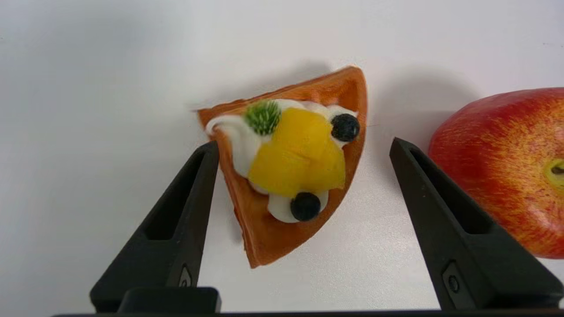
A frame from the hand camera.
<question>Need depth of the spot at pixel (57, 276) from the camera.
A: 75 millimeters
B: 16 millimeters
C: 160 millimeters
D: 35 millimeters</question>
<answer>C</answer>
<question>Along the viewing direction, how far away is the spot at pixel (35, 117)?
A: 111 millimeters
B: 223 millimeters
C: 79 millimeters
D: 157 millimeters</question>
<answer>D</answer>
<question>how far is the spot at pixel (35, 117) from the spot at pixel (55, 247) in real life
A: 74 millimeters
B: 141 millimeters</question>
<answer>A</answer>
